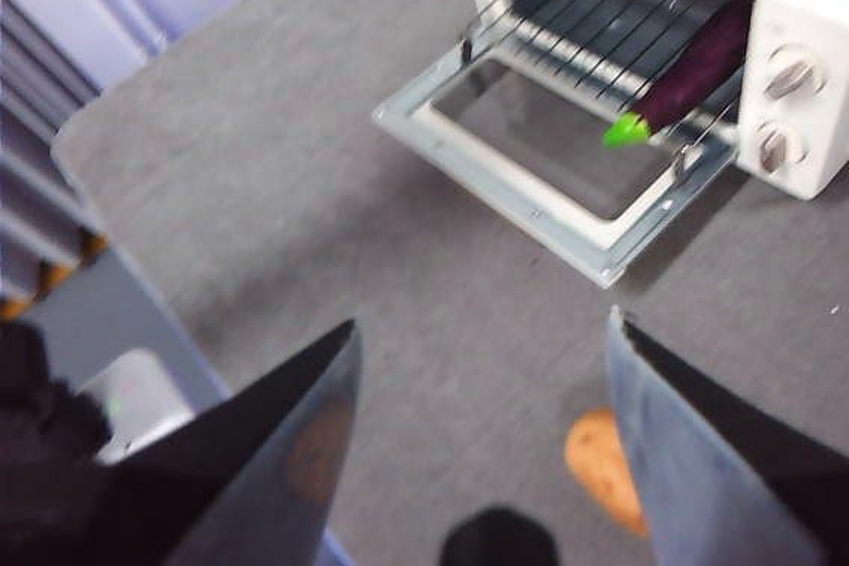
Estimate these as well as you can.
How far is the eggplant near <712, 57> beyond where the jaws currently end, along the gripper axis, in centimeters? Roughly 38.6 centimeters.
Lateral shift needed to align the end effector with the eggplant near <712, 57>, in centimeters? 16.4 centimeters right, roughly.
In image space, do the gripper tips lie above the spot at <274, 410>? Yes.
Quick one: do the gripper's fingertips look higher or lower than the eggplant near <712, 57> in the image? The gripper's fingertips are lower in the image.
